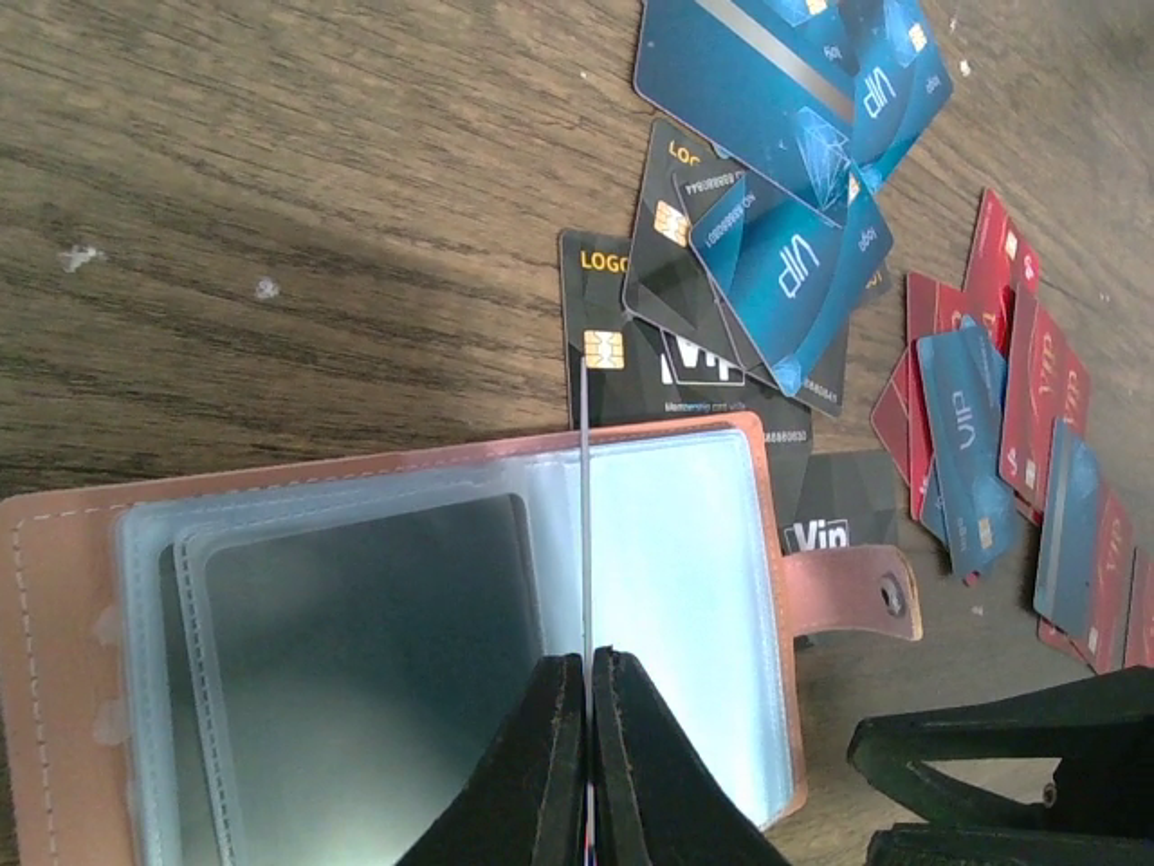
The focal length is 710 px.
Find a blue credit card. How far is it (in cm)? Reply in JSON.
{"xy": [790, 271], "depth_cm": 19.9}
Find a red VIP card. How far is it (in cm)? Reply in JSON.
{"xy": [1048, 388], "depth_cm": 30.2}
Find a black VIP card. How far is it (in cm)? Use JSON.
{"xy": [651, 374], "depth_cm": 16.9}
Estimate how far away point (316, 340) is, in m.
0.124
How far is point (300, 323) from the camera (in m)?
0.122
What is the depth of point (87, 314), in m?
0.104
